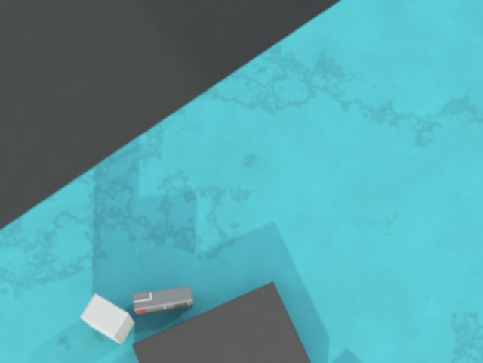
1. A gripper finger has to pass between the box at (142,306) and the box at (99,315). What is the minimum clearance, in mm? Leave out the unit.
7
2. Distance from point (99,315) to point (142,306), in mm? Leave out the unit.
46
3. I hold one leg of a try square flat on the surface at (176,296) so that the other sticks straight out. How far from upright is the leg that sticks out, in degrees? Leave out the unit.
0
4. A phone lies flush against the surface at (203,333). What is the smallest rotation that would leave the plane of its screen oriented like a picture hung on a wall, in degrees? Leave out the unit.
90
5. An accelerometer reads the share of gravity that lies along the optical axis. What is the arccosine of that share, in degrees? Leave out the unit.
17
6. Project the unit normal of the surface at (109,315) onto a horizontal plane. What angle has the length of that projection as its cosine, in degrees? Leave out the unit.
90
